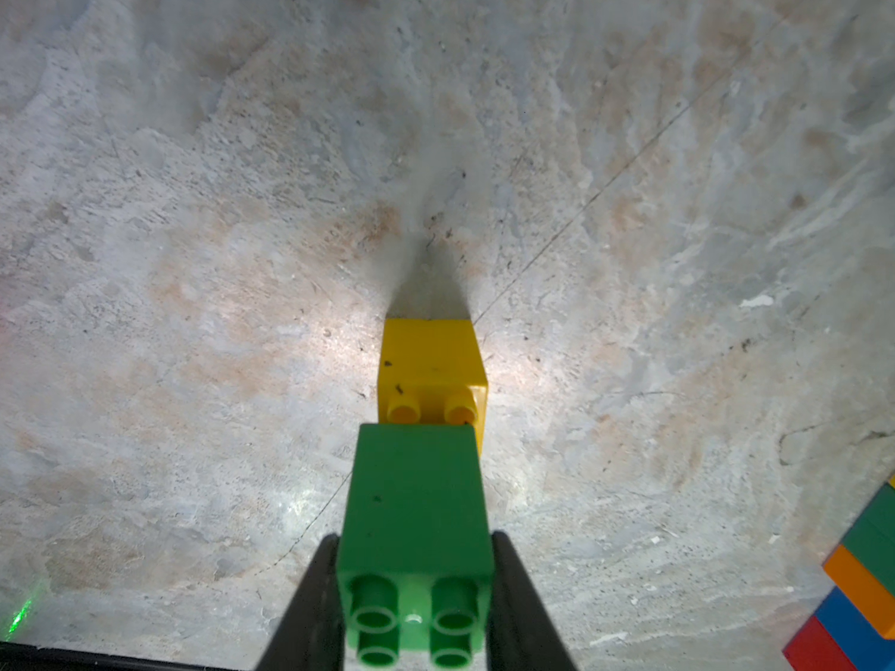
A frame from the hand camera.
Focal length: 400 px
Prompt: Distance the end effector must still advance to come level with the yellow brick seen at (428, 364)?
A: 4.6cm B: 9.5cm
Response: A

Prompt: How far left/right must the TCP travel to sit in line with the yellow brick seen at (428, 364)?
Response: right by 0.4cm

Prompt: Move the jaws to point at the green square brick seen at (415, 496): how far each way?
Response: right by 0.0cm and up by 1.3cm

Prompt: Measure how far the yellow brick seen at (428, 364) sits above or below the gripper's centerline in the wrist view.
Response: up by 1.9cm

